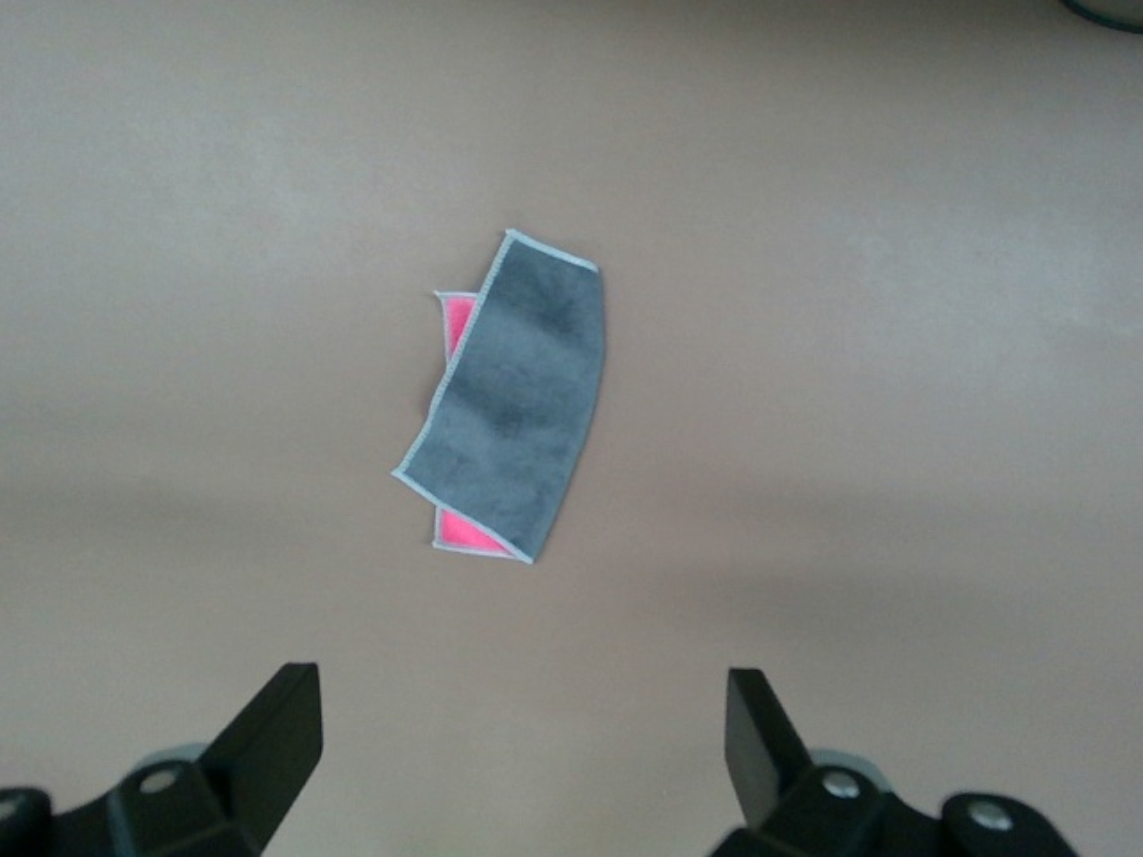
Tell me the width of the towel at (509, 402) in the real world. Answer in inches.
5.0 in.
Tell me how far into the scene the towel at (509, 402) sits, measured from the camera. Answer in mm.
565 mm.
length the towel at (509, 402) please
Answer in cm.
23.4 cm.
